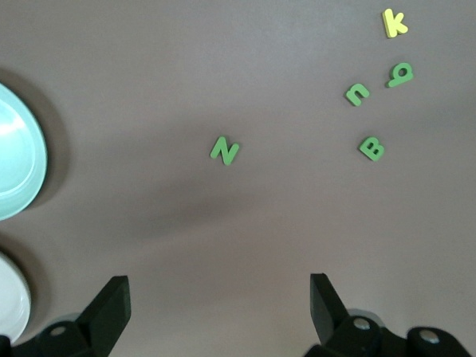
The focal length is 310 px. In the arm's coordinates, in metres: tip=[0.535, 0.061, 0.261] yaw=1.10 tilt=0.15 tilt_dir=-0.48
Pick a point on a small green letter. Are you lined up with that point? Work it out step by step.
Small green letter: pixel (371, 147)
Going straight down, the gripper lands at: (230, 161)
Gap right in the picture: about 0.189 m
Gap up in the picture: about 0.017 m
Picture right, in the arm's axes = (cos(yaw), sin(yaw)) = (cos(1.10), sin(1.10)) = (0.454, 0.891)
Picture up, in the arm's axes = (-sin(yaw), cos(yaw)) = (-0.891, 0.454)
Move = gap right * picture right + gap up * picture up = 0.189 * (0.454, 0.891) + 0.017 * (-0.891, 0.454) = (0.071, 0.176) m
Goal = tip + move = (0.535, 0.061) + (0.071, 0.176) = (0.606, 0.237) m
Distance to move = sqrt(0.071^2 + 0.176^2) = 0.190 m
Lined up (within 0.02 m)? 0.190 >= 0.02, so no
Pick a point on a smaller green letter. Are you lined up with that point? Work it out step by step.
Smaller green letter: pixel (403, 70)
Going straight down, the gripper lands at: (230, 161)
Gap right in the picture: about 0.222 m
Gap up in the picture: about 0.117 m
Picture right, in the arm's axes = (cos(yaw), sin(yaw)) = (cos(1.10), sin(1.10)) = (0.454, 0.891)
Picture up, in the arm's axes = (-sin(yaw), cos(yaw)) = (-0.891, 0.454)
Move = gap right * picture right + gap up * picture up = 0.222 * (0.454, 0.891) + 0.117 * (-0.891, 0.454) = (-0.003, 0.251) m
Goal = tip + move = (0.535, 0.061) + (-0.003, 0.251) = (0.532, 0.312) m
Distance to move = sqrt((-0.003)^2 + 0.251^2) = 0.251 m
Lined up (within 0.02 m)? 0.251 >= 0.02, so no
